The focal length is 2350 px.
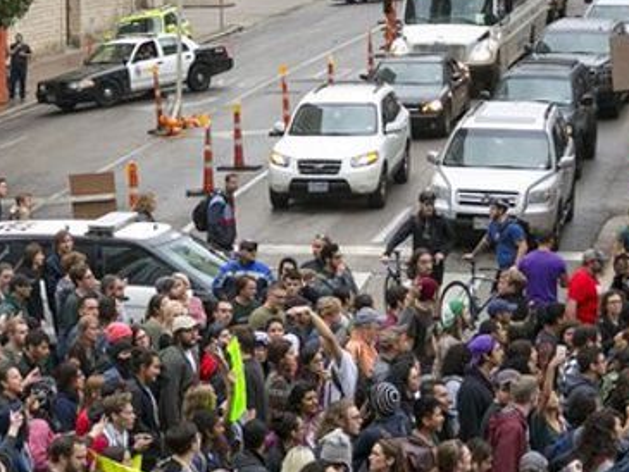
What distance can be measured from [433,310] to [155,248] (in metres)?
3.35

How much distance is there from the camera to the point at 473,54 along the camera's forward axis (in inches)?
1790

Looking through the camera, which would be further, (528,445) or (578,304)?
(578,304)

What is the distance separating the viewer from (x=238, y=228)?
108 ft

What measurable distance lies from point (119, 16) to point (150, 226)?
143ft

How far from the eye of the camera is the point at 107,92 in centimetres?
4844

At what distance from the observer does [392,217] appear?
33.6m

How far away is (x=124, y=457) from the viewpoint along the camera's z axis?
14.2m

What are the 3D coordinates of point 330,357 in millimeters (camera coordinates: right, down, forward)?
(112, 877, 17040)

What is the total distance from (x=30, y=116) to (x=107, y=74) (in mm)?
1807

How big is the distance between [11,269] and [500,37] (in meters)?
26.6

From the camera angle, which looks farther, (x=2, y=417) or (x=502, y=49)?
(x=502, y=49)

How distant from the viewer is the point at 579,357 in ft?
53.1

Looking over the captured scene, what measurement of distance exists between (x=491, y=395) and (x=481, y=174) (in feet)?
47.5

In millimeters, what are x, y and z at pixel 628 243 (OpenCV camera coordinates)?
(3009, 84, 23151)

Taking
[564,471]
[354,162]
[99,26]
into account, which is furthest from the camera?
[99,26]

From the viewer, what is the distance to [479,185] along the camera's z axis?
98.5 ft

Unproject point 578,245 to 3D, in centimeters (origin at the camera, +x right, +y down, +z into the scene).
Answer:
(340, 13, 3107)

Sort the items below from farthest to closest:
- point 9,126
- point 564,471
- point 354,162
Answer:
point 9,126 → point 354,162 → point 564,471

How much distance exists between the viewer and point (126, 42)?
4919 cm

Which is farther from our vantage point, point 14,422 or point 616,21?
point 616,21

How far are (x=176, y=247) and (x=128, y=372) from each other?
654cm

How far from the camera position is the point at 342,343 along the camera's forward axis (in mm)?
17762
